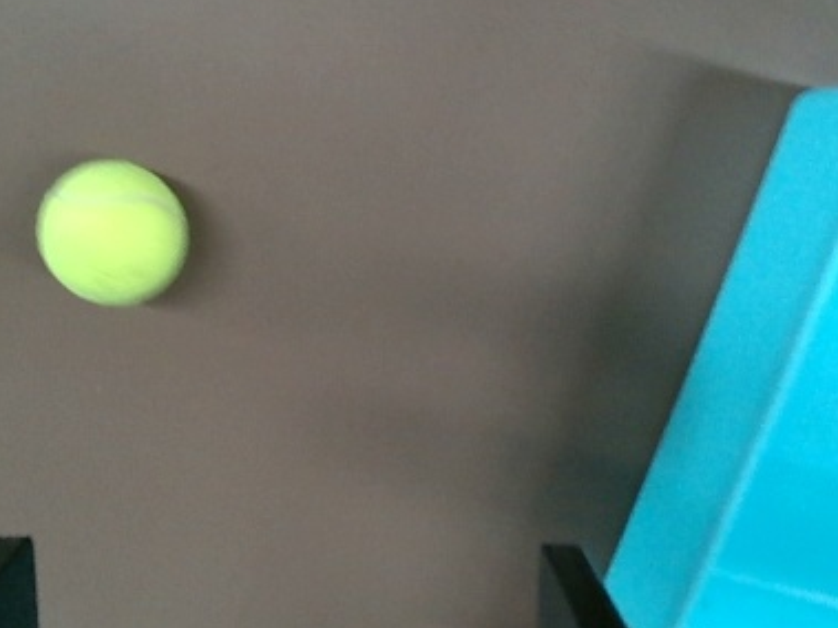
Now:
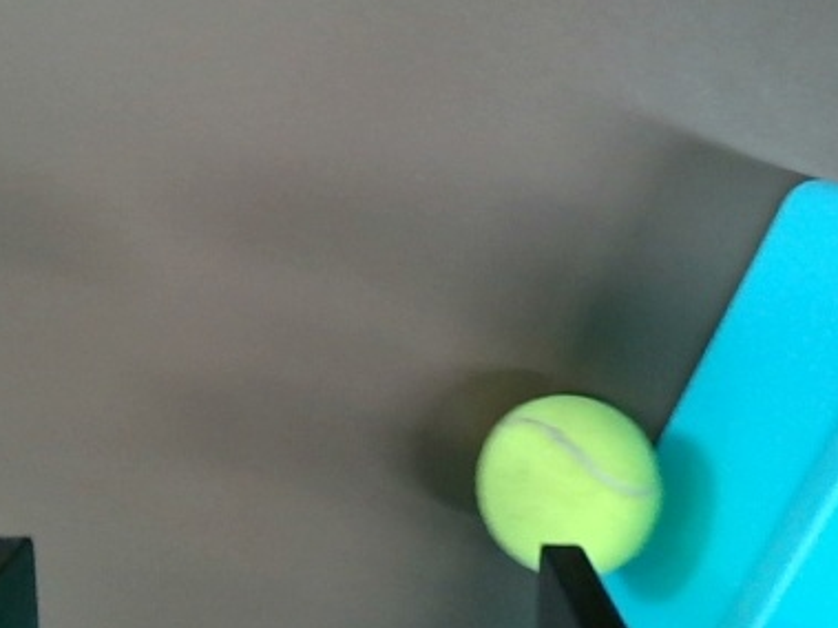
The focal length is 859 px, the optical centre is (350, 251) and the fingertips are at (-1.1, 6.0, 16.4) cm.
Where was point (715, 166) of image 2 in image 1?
[728, 89]
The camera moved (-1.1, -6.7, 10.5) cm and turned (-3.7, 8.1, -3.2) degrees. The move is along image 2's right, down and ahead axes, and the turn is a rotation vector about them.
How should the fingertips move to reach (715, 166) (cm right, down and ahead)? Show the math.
Same point in image 1: (728, 89)
Lens distortion: small
With the camera's turn undone = (728, 89) rotated by (3.7, -8.1, 3.2) degrees = (604, 58)
Disparity in x = 604 − 715 = -111 px
Pixels from centre = 604 − 350 = 254 px
Depth = (focal length × move right − pixels from centre × move ahead) / disparity = (859 × (-1.1) − 254 × 10.5) / (-111) = (-944.9 − 2667) / (-111) = -3611.9 / (-111) = 32.5 cm
Right of the camera = (x − centre x) × depth / focal length = (715 − 350) × 32.5 / 859 = 13.8 cm
Down from the camera = (y − centre y) × depth / focal length = (166 − 251) × 32.5 / 859 = -3.2 cm
Offset = (right, down, depth) − fingertips = (13.8, -3.2, 32.5) − (-1.1, 6.0, 16.4) = (14.9, -9.2, 16.1) cm
Between the fingers? no
